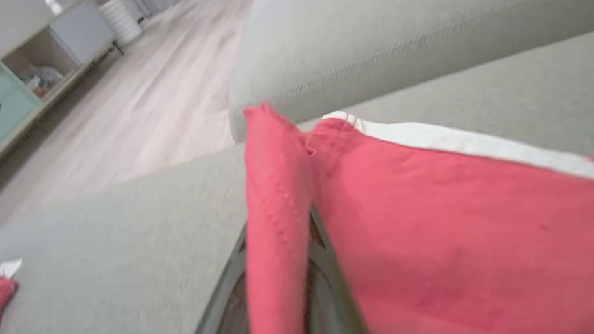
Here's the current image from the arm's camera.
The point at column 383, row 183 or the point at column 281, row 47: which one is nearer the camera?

The point at column 383, row 183

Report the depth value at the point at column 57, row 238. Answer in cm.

34.7 cm

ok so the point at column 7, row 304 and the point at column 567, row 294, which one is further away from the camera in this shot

The point at column 7, row 304

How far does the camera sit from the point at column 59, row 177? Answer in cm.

149.2 cm

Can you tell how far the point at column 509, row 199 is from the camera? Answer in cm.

15.8 cm

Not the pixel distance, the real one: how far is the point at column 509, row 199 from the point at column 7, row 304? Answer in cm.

40.6 cm

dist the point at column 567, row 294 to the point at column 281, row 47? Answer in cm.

46.0 cm

